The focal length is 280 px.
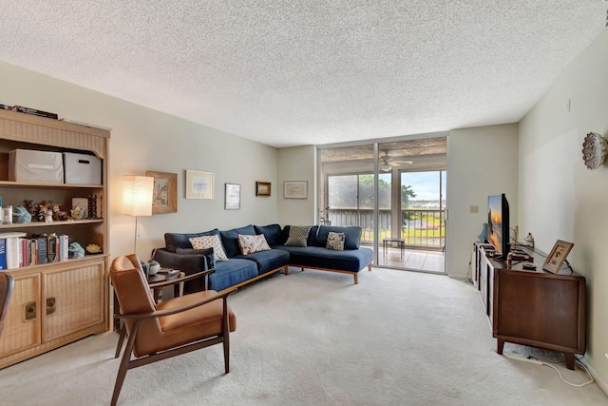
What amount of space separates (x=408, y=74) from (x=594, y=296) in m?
2.22

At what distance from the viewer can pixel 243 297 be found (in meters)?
3.67

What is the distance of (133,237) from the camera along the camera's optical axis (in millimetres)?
3359

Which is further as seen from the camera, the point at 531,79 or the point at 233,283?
the point at 233,283

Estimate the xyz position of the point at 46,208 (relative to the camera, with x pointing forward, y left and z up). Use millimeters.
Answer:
(2471, 2257, -50)

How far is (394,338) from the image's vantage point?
257cm

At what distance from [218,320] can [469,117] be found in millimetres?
4010

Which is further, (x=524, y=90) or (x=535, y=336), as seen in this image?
(x=524, y=90)

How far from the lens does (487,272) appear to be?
9.27 ft

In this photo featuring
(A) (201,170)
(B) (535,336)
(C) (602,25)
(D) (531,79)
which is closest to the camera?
(C) (602,25)

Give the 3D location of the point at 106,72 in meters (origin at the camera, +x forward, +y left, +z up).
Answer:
(2.55, 1.78, 1.17)

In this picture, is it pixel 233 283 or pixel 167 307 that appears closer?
pixel 167 307

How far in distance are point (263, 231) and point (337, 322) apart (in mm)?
2587

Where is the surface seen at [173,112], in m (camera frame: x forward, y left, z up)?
(3.71, 1.71, 1.18)

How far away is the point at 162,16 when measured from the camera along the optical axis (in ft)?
5.86

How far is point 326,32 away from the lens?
6.40 feet

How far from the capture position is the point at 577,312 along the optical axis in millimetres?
2092

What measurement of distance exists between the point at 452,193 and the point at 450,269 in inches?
48.9

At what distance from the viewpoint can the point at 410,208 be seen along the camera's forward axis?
659 centimetres

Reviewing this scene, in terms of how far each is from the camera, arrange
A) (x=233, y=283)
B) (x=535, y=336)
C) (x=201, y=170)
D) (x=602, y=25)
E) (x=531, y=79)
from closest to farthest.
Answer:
(x=602, y=25) → (x=535, y=336) → (x=531, y=79) → (x=233, y=283) → (x=201, y=170)

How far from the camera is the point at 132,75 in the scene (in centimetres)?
260

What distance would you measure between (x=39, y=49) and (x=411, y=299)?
4429mm

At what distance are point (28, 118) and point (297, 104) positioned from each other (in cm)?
245
